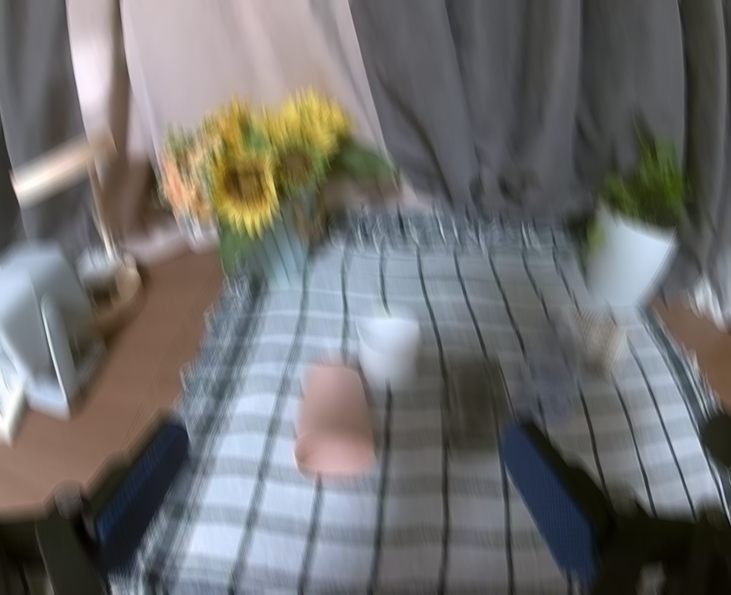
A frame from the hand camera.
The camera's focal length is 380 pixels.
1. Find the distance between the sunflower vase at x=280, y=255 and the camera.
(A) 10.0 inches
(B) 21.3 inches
B
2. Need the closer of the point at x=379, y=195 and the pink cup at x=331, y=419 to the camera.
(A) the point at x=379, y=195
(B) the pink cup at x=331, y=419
B
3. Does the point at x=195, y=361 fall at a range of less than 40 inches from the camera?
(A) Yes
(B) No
A
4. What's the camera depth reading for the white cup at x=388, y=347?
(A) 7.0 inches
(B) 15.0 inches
B
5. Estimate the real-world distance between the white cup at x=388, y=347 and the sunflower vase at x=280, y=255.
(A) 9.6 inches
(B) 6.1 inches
A
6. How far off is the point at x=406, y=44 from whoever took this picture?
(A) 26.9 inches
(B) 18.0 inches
B
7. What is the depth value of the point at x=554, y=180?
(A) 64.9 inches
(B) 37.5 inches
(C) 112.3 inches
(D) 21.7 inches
D
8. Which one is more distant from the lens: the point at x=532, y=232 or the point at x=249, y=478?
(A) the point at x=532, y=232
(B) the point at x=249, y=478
A
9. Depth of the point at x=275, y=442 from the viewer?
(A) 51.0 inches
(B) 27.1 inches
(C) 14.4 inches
C
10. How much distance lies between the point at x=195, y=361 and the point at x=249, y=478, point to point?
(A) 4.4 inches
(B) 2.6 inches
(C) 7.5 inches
C
